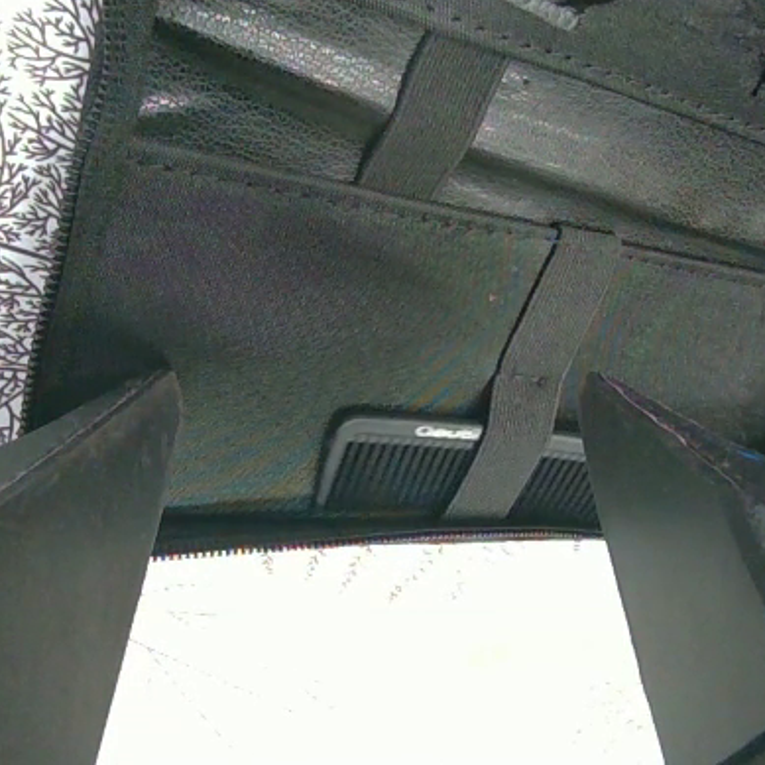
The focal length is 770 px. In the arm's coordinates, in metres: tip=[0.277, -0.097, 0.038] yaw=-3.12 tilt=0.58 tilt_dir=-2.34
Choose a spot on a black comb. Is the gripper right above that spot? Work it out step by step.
Black comb: at (441, 459)
Where the gripper would land: (345, 351)
Offset right in the image ≈ 0.024 m
Offset up in the image ≈ -0.036 m
Image right, in the arm's axes = (cos(yaw), sin(yaw)) = (cos(-3.12), sin(-3.12)) = (-1.000, -0.022)
Image up, in the arm's axes = (-sin(yaw), cos(yaw)) = (0.022, -1.000)
Move = offset right × image right + offset up × image up = 0.024 × (-1.000, -0.022) + (-0.036) × (0.022, -1.000) = (-0.025, 0.035) m
Target = tip + move = (0.277, -0.097) + (-0.025, 0.035) = (0.252, -0.062) m
Length of the move = √((-0.025)² + 0.035²) = 0.043 m
Lined up (within 0.02 m)? 0.043 ≥ 0.02, so no
